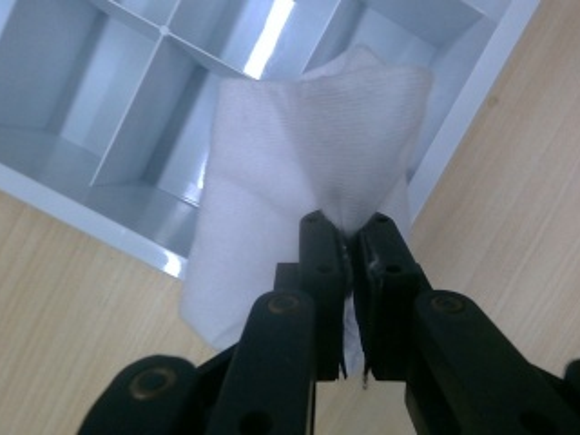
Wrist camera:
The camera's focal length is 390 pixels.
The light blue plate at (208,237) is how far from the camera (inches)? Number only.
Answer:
not visible
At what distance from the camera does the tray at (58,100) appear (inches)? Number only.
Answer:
8.7
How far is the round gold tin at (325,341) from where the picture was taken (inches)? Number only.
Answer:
not visible
